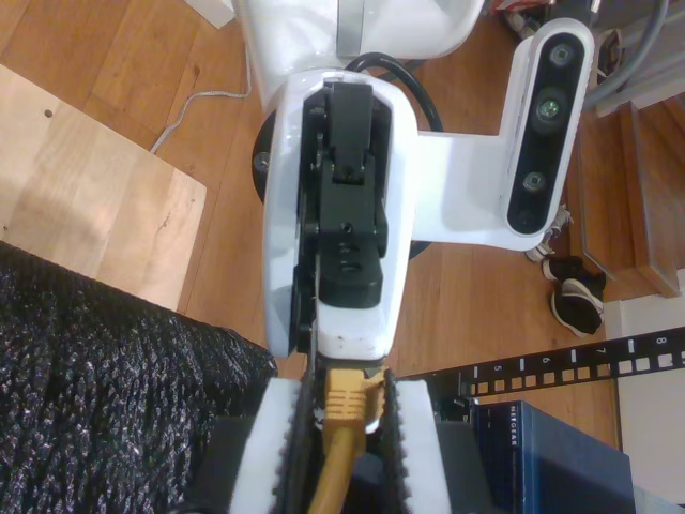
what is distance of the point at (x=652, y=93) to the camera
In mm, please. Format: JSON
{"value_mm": 3866}
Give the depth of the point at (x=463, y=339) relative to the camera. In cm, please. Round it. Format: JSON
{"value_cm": 243}
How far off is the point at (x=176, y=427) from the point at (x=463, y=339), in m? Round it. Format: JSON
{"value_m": 1.98}
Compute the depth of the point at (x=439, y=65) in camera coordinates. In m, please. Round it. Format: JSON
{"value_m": 2.89}
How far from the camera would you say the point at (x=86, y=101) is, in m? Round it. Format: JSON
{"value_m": 1.64}
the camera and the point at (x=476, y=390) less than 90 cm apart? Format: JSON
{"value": true}
